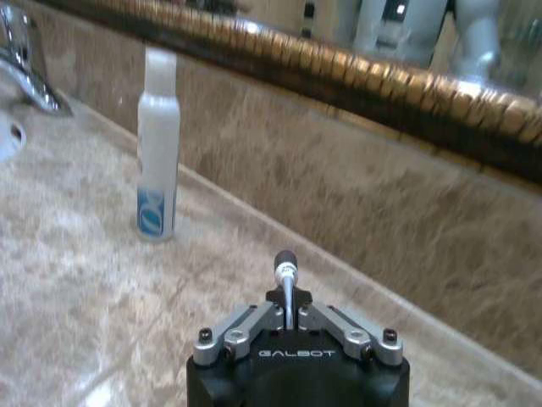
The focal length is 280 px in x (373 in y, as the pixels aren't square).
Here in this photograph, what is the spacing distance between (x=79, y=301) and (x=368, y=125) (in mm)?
294

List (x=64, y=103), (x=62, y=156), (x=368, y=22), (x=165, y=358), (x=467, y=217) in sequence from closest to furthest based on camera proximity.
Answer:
(x=165, y=358)
(x=467, y=217)
(x=62, y=156)
(x=64, y=103)
(x=368, y=22)

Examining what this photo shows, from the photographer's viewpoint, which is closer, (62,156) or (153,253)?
(153,253)

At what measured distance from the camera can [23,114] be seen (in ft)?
1.60

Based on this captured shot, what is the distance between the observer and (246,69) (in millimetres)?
363

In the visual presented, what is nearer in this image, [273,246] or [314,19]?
[273,246]

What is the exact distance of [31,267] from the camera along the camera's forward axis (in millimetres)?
229

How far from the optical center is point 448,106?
0.25 meters

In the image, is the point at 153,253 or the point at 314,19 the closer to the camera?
the point at 153,253

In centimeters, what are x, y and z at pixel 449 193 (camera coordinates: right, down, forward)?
(17.3, -1.0, 27.2)

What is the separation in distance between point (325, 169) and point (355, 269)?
0.319 feet

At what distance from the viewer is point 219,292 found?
0.844 feet

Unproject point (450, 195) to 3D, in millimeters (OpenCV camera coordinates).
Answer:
(174, -9, 272)

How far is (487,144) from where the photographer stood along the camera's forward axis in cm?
24.6

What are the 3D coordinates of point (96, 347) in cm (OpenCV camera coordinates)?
(-12.1, 7.2, 19.0)

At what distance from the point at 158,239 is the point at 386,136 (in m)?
0.25

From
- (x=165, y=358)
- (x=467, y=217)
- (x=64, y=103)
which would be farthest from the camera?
(x=64, y=103)

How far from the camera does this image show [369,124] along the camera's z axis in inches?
11.79

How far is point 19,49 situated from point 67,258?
425 mm

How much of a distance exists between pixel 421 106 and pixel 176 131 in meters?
0.23

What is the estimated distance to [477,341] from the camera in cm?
28.1

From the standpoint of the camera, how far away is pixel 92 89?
55.2 centimetres

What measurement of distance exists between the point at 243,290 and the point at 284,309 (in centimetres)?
7.9
